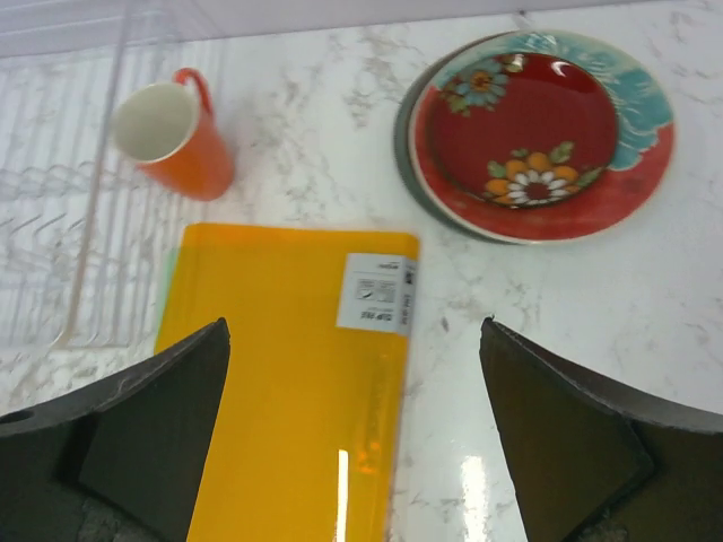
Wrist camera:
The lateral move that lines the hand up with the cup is 0.18 meters to the left.
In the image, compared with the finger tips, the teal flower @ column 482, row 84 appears higher.
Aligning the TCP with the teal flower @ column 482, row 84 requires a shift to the right.
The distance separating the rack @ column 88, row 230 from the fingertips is 0.45 meters.
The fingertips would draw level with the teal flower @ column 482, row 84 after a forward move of 0.32 meters.
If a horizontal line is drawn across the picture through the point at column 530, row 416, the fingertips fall above it.
